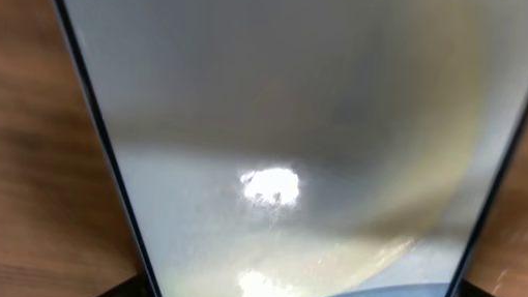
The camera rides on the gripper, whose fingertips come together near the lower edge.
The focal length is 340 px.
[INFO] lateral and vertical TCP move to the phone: Right 0.002 metres, then up 0.055 metres.
